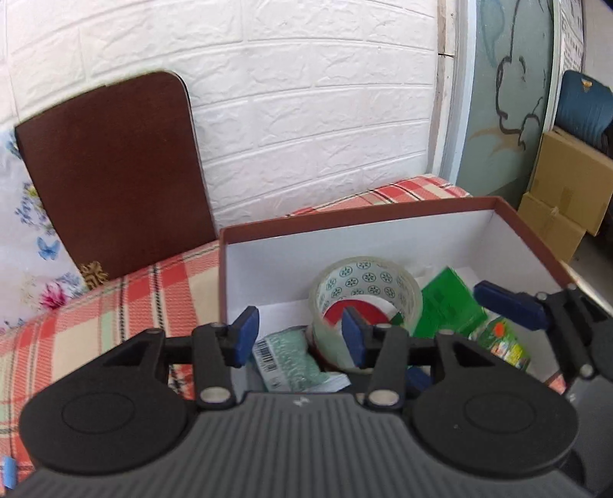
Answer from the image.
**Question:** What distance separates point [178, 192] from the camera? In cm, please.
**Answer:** approximately 32.2 cm

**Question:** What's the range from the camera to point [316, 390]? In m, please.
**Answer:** approximately 0.191 m

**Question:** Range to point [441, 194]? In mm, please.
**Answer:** approximately 440 mm

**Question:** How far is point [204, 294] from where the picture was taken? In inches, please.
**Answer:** approximately 11.6 in

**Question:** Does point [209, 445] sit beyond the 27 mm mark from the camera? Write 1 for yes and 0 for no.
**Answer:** 1

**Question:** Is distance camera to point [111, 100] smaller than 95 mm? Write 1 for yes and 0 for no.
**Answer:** 0

